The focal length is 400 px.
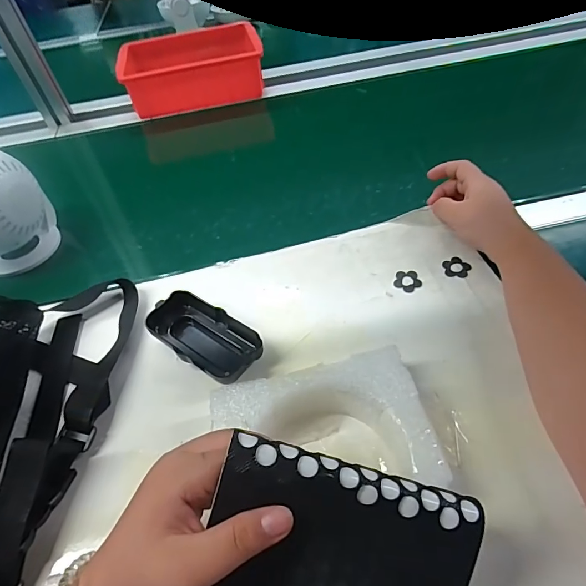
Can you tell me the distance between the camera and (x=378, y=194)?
1.657 ft

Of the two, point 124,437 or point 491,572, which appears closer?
point 491,572

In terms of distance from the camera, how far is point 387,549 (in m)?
0.204

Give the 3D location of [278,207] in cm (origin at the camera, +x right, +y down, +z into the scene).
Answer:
(-1.8, -10.7, 50.3)

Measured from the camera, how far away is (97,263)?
2.656 ft

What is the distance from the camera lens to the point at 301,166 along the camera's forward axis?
577 mm

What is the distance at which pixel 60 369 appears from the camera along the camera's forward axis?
1.190 ft

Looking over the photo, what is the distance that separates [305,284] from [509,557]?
265 mm

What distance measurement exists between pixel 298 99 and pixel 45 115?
0.448 meters

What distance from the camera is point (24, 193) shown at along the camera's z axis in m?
0.437

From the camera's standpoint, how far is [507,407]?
0.302 metres

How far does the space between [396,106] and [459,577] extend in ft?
2.344

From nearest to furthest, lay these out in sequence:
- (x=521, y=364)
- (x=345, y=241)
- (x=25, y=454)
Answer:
(x=25, y=454) → (x=521, y=364) → (x=345, y=241)

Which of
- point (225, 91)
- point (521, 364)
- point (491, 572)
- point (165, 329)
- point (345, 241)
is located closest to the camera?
point (491, 572)

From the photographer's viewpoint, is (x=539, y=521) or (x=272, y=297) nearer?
(x=539, y=521)

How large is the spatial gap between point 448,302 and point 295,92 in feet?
1.630

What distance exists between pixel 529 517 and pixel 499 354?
0.121 meters

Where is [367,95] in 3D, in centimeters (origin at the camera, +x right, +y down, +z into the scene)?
(13.0, -34.3, 69.7)

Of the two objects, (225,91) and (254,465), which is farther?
(225,91)

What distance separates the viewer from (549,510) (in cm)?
25.7

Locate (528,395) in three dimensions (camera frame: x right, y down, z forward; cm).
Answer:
(17.7, 7.7, 30.2)

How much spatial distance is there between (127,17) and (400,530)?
1.573 metres

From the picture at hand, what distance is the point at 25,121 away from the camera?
72.2 centimetres
